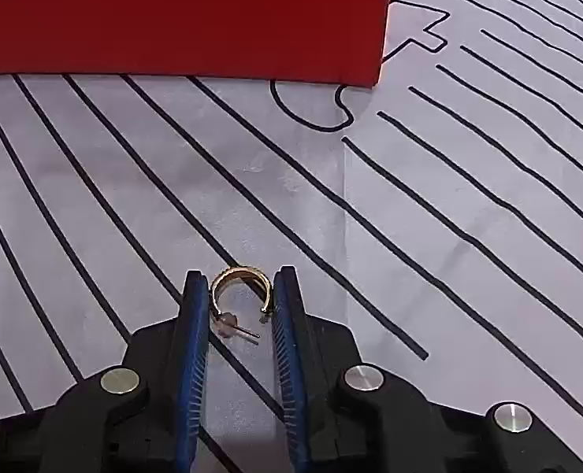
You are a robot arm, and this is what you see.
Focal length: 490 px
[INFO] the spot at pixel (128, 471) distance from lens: 2.6 in.
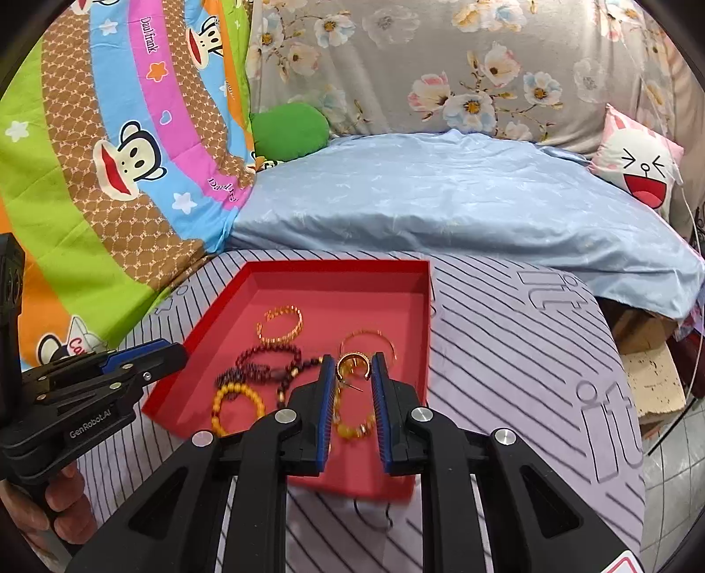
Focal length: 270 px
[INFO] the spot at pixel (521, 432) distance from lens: 6.8 in.
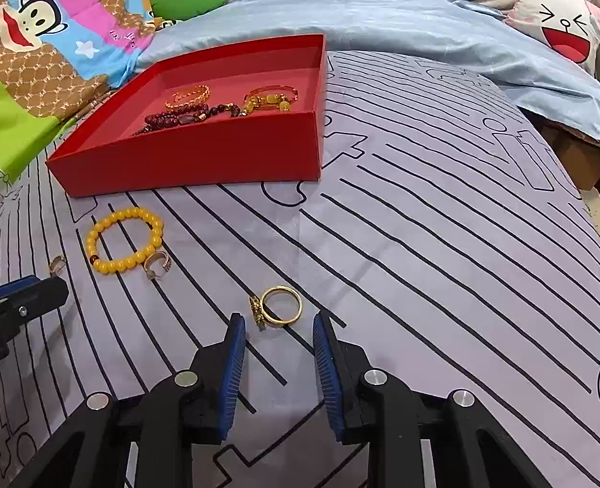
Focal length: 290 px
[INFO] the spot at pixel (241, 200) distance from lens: 7.4 in.
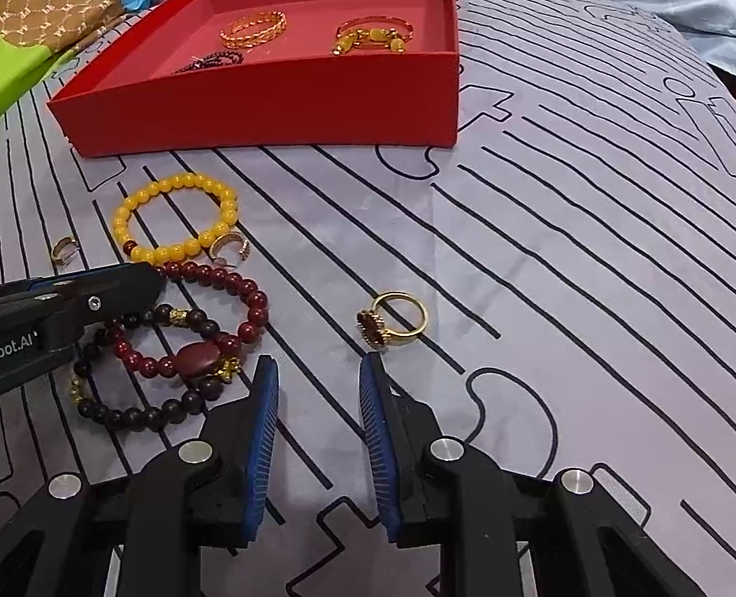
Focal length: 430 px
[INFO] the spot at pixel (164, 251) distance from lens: 6.9 in.
